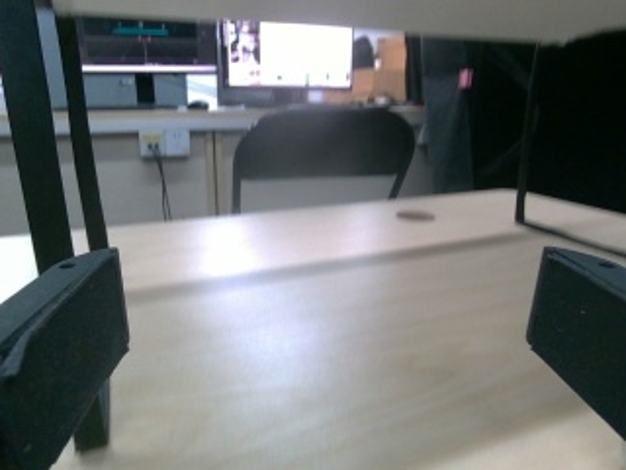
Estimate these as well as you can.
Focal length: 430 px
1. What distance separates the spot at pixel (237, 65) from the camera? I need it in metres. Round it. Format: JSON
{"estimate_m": 1.74}
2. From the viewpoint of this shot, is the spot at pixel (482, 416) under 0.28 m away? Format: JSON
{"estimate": true}
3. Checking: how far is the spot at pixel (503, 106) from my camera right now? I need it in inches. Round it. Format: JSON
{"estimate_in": 59}
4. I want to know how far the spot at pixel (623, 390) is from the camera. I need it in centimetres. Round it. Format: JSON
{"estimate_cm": 7}
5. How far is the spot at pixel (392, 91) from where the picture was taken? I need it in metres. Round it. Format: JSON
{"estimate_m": 2.18}
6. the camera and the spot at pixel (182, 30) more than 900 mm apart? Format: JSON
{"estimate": true}
